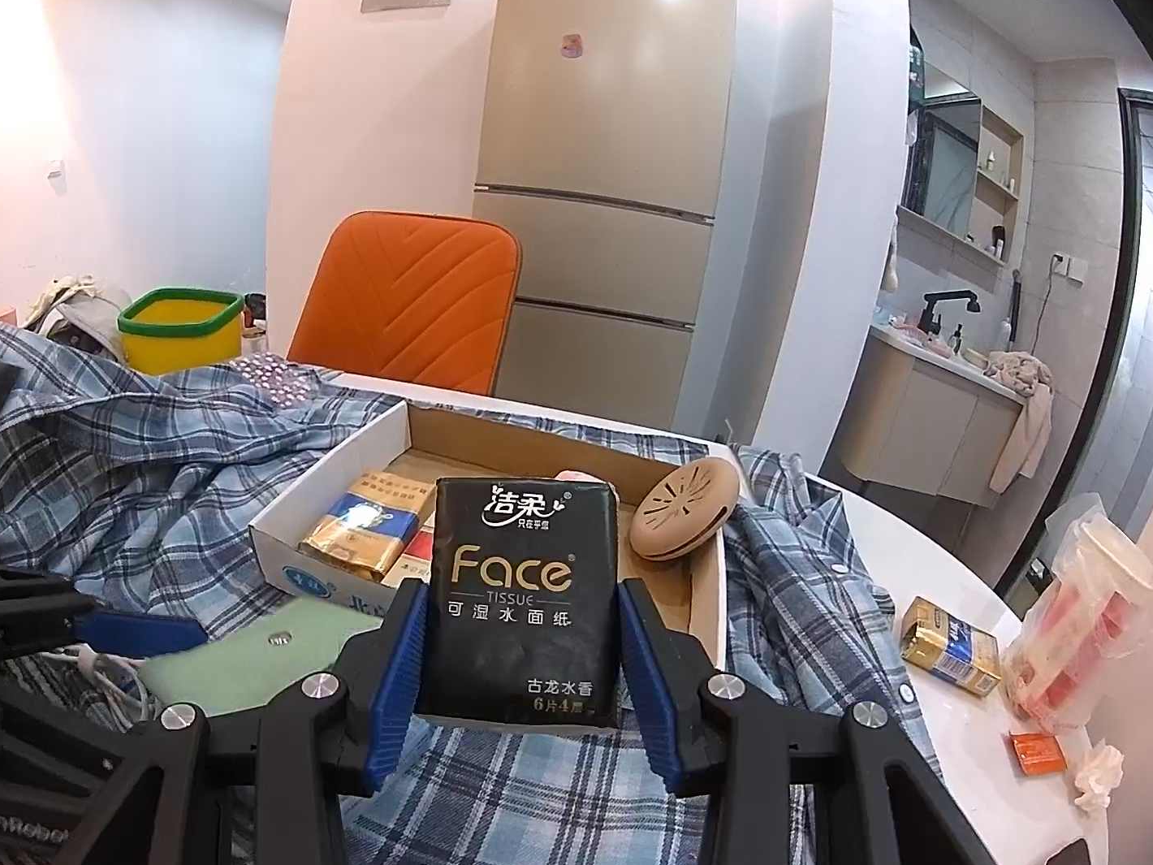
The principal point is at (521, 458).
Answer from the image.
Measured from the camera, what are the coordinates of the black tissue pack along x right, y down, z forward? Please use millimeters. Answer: (0, 42, 108)
